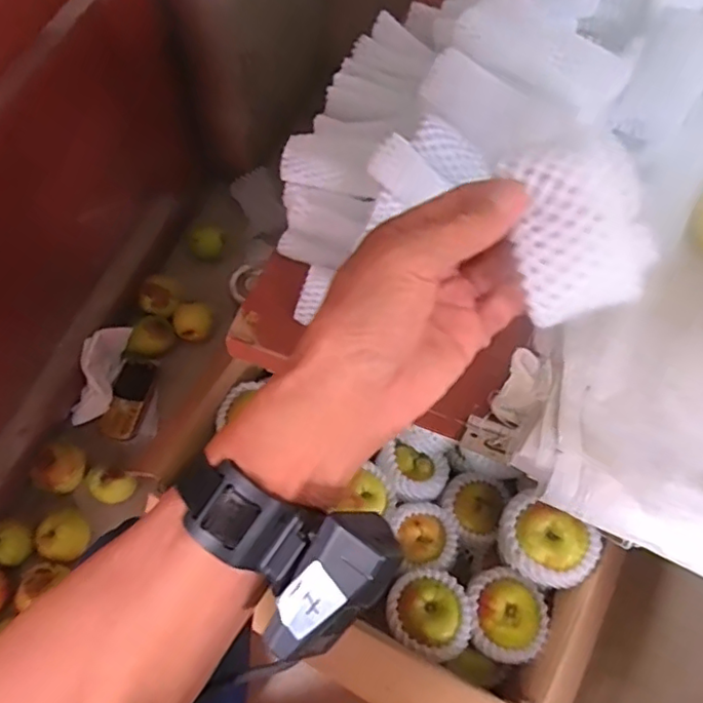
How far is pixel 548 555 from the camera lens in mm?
557

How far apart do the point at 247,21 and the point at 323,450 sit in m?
0.786

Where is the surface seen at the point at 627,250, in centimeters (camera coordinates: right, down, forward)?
(12.4, -4.5, 28.2)

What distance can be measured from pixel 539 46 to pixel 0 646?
0.498 m

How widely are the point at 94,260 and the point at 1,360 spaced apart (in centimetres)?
18.7

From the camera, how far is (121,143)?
783mm

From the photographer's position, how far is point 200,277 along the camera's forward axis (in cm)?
93.4

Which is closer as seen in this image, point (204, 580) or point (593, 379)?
point (204, 580)

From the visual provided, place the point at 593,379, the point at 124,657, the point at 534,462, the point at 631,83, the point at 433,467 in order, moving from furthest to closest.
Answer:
1. the point at 433,467
2. the point at 631,83
3. the point at 593,379
4. the point at 534,462
5. the point at 124,657

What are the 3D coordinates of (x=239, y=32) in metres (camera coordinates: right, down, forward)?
(-0.154, -0.439, 0.858)

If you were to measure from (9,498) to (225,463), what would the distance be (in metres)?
0.655

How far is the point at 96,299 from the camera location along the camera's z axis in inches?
34.52

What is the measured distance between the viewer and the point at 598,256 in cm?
28.2

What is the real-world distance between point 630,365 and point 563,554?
0.620ft

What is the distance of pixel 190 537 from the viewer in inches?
10.66

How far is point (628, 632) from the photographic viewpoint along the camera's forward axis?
2.677 ft

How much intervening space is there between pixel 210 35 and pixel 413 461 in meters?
0.620

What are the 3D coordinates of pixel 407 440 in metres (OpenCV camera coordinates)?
(0.060, 0.095, 0.655)

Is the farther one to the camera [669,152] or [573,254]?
[669,152]

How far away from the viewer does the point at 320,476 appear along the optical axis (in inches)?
10.77

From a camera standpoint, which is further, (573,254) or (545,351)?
(545,351)

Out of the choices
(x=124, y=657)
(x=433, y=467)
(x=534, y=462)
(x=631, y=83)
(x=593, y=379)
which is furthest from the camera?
(x=433, y=467)

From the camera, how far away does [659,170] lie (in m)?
0.534
